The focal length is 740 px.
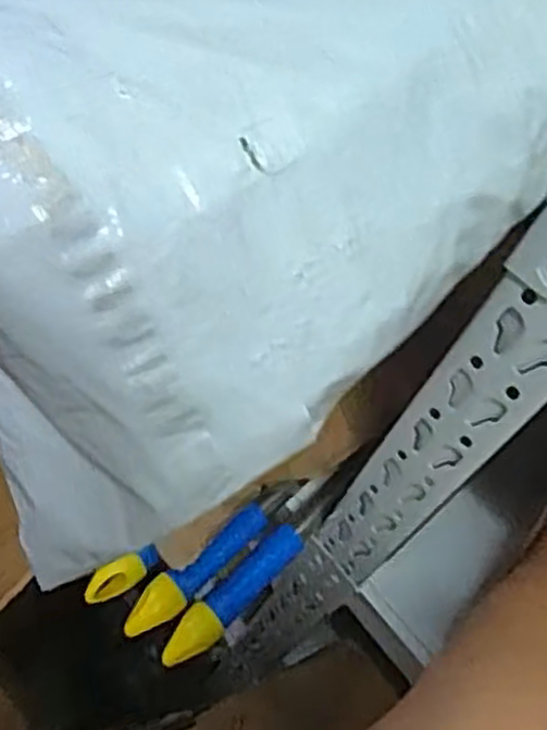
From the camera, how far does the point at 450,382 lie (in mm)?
431

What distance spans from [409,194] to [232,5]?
0.062m

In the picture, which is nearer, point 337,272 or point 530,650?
point 337,272

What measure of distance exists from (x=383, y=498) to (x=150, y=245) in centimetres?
43.6

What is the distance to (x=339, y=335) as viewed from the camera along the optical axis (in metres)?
0.176

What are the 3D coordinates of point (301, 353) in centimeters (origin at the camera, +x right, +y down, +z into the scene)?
(0.5, -0.4, 16.9)

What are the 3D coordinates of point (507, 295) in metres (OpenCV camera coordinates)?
(0.105, -0.035, 0.360)

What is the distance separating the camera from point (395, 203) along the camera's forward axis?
0.177 metres

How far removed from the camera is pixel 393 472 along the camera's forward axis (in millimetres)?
525

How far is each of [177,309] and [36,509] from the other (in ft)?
0.268

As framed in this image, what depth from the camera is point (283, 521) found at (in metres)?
0.669

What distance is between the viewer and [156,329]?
0.495 ft

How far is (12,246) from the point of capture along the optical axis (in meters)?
0.133

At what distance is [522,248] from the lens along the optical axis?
1.108ft

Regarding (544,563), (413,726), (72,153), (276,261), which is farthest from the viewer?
(544,563)

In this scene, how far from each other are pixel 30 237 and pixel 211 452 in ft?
0.205

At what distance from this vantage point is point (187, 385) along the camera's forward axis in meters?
0.158

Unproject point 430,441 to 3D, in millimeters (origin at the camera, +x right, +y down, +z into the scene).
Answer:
(89, 40, 477)

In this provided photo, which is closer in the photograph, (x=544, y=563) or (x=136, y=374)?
(x=136, y=374)

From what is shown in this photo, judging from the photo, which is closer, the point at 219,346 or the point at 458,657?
the point at 219,346

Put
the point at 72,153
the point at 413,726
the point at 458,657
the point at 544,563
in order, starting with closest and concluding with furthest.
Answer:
the point at 72,153
the point at 413,726
the point at 458,657
the point at 544,563

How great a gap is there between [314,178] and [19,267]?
0.223 feet

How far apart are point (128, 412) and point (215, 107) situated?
0.068m
